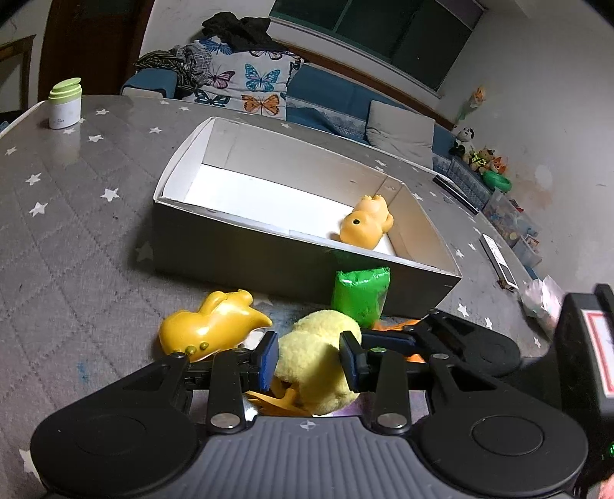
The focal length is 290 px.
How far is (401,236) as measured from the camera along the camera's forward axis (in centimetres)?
36.7

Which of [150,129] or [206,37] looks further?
[206,37]

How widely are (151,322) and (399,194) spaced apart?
0.35m

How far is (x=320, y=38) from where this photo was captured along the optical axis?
1.82m

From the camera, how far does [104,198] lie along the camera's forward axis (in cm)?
23.6

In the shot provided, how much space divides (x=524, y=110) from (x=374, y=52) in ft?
4.97

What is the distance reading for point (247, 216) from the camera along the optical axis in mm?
294

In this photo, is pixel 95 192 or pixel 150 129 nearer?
pixel 95 192

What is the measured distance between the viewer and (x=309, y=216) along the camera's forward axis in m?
0.34

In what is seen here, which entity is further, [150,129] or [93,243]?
[150,129]

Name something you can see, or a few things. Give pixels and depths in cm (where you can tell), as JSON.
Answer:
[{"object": "green lid", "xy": [66, 87]}, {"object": "glossy yellow plastic toy", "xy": [209, 326], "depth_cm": 16.5}, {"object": "orange rubber duck", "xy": [365, 228], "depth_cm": 29.4}, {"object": "green packet", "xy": [361, 294], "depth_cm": 20.9}, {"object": "plastic bag", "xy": [541, 299], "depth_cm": 39.6}, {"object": "remote", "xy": [499, 261], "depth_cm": 50.5}]

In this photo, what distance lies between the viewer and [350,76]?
1913 millimetres

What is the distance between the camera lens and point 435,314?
0.657 ft

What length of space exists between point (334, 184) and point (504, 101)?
2.67 m

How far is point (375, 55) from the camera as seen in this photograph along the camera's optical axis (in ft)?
6.95

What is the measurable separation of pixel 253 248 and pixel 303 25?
262.3 centimetres

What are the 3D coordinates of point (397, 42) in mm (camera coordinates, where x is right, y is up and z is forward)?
(877, 2272, 2066)

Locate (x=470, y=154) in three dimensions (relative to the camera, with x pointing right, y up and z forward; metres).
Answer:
(1.464, 1.056, 2.143)
